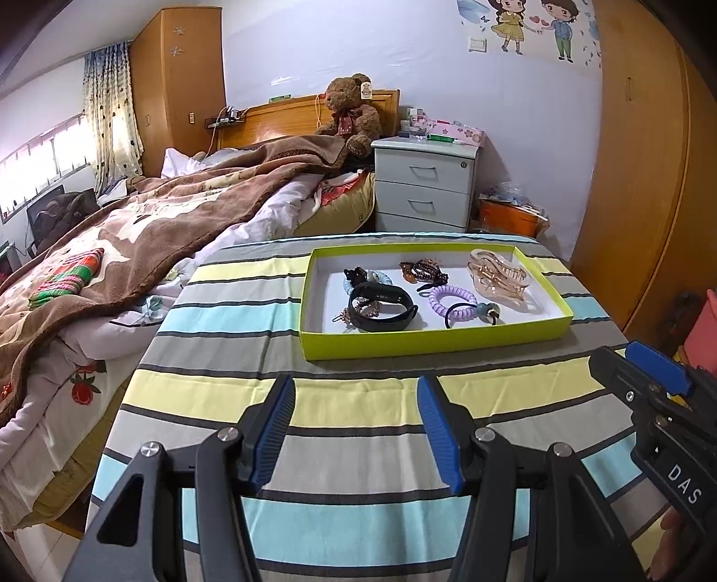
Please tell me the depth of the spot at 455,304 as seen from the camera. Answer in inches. 10.6 inches
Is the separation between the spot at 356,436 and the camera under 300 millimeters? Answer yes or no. yes
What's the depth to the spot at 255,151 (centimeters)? 115.1 centimeters
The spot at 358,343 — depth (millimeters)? 222 millimeters
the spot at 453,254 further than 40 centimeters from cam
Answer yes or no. no
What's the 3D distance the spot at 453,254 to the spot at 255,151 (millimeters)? 1192 millimeters
